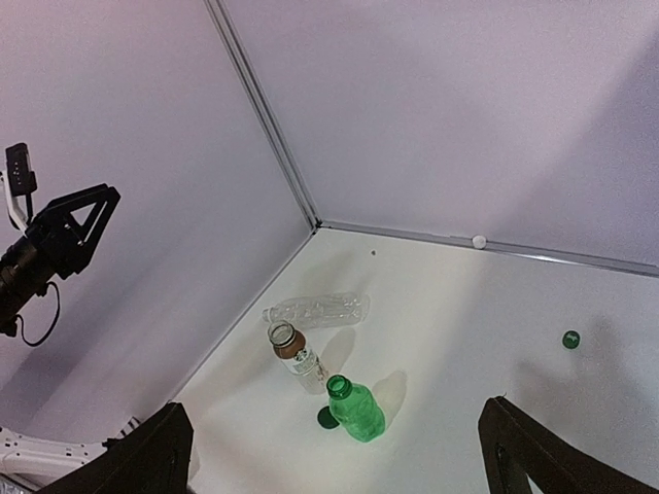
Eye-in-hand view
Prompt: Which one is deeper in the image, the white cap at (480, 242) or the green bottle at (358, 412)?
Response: the white cap

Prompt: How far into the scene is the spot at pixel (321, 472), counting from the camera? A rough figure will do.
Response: about 0.46 metres

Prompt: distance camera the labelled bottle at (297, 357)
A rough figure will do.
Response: about 0.51 metres

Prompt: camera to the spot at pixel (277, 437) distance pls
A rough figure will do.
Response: about 0.54 metres

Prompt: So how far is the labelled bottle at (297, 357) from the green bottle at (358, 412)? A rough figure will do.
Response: about 0.13 metres

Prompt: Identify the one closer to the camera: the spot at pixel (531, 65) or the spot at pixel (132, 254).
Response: the spot at pixel (531, 65)

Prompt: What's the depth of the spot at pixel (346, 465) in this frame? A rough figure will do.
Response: about 0.46 metres

